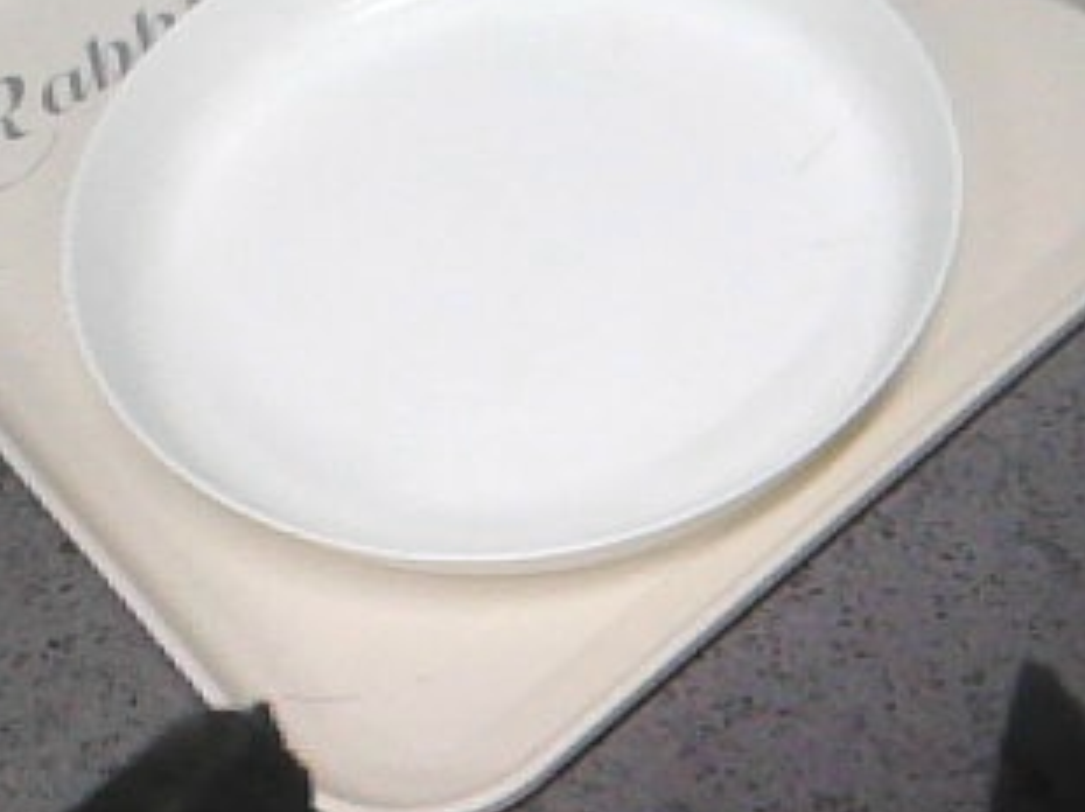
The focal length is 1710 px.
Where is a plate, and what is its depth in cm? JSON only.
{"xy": [526, 211], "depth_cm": 37.0}
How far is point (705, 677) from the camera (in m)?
0.309
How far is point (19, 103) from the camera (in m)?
0.403
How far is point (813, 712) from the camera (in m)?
0.304
